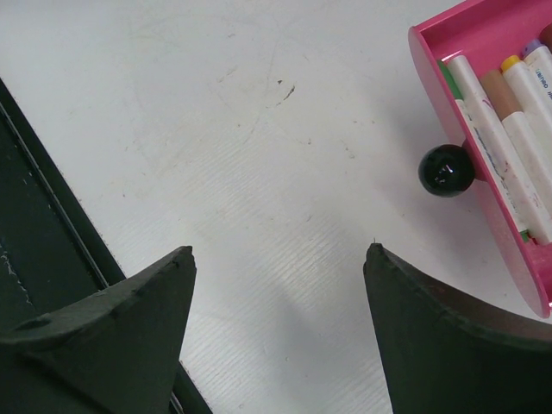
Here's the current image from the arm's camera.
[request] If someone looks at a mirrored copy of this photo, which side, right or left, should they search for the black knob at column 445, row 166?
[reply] left
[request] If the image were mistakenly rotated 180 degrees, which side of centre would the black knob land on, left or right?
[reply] left
